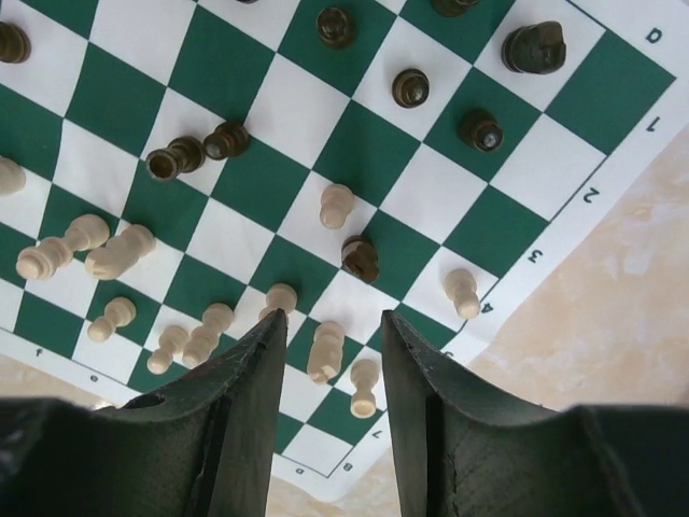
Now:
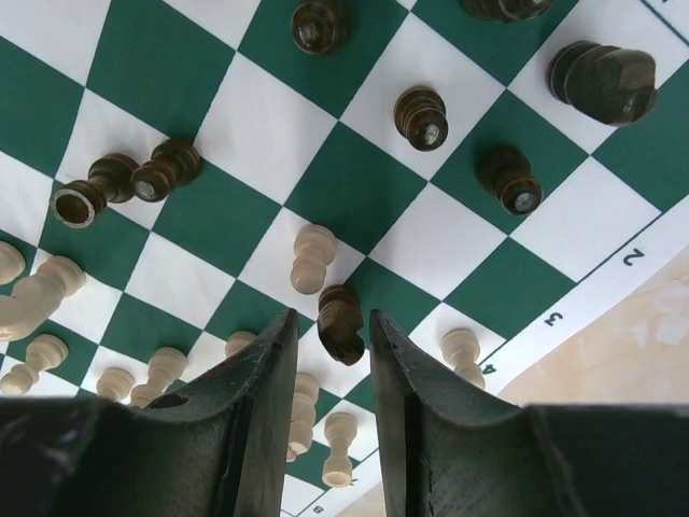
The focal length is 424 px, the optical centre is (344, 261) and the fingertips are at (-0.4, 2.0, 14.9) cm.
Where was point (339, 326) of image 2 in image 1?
[359, 254]
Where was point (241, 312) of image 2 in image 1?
[279, 266]
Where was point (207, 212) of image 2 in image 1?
[253, 178]
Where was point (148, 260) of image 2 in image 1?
[205, 222]
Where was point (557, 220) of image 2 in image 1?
[525, 167]
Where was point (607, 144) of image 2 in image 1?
[554, 103]
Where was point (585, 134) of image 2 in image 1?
[536, 96]
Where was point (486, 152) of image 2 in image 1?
[463, 116]
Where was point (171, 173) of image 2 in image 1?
[231, 140]
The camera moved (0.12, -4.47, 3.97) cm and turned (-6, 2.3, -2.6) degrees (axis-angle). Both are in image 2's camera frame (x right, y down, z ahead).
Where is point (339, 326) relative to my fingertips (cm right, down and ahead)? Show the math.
Same point in image 1: (359, 254)
Lens distortion: small
Without the rotation = (359, 254) rotated by (6, -2.3, 2.6) degrees = (343, 210)
Shift in y = 210 - 326 = -116 px
Pixels from centre = 210 - 261 = -51 px
Depth = (focal length * move down - pixels from centre * move ahead) / shift = (424 * (-4.47) - (-51) * 3.97) / (-116) = (-1895.28 - (-202.47)) / (-116) = -1692.81 / (-116) = 14.6 cm
Right of the camera = (x - centre x) * depth / focal length = (339 - 344) * 14.6 / 424 = -0.2 cm
Down from the camera = (y - centre y) * depth / focal length = (326 - 261) * 14.6 / 424 = 2.2 cm
From the fingertips = (right, down, depth) - fingertips = (-0.2, 2.2, 14.6) - (-0.4, 2.0, 14.9) = (0.2, 0.2, -0.3) cm
Between the fingers? yes
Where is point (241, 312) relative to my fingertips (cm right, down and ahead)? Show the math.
Same point in image 1: (279, 266)
Lens distortion: small
Without the rotation = (279, 266) rotated by (6, -2.3, 2.6) degrees = (262, 218)
Shift in y = 218 - 312 = -94 px
Pixels from centre = 218 - 261 = -43 px
Depth = (focal length * move down - pixels from centre * move ahead) / shift = (424 * (-4.47) - (-43) * 3.97) / (-94) = (-1895.28 - (-170.71)) / (-94) = -1724.57 / (-94) = 18.3 cm
Right of the camera = (x - centre x) * depth / focal length = (241 - 344) * 18.3 / 424 = -4.4 cm
Down from the camera = (y - centre y) * depth / focal length = (312 - 261) * 18.3 / 424 = 2.2 cm
From the fingertips = (right, down, depth) - fingertips = (-4.4, 2.2, 18.3) - (-0.4, 2.0, 14.9) = (-4.0, 0.2, 3.4) cm
Between the fingers? no
